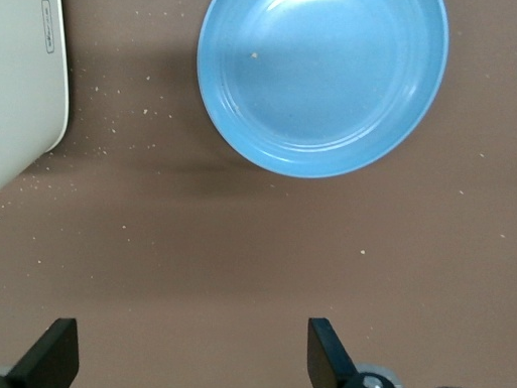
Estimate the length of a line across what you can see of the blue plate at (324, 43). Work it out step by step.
Real size ≈ 19.7 cm
Opposite edges: (198, 54), (446, 54)
Size in the image = 446 − 198 = 248 px
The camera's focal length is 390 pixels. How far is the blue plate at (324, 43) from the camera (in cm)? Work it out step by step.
Distance from the camera = focal length × real size ÷ size in the image = 390 × 19.7 ÷ 248 = 31.0 cm
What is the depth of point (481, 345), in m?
0.479
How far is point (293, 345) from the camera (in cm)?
48.0
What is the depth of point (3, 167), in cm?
25.0
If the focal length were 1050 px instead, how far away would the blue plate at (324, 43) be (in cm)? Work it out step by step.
Distance from the camera = focal length × real size ÷ size in the image = 1050 × 19.7 ÷ 248 = 83.4 cm
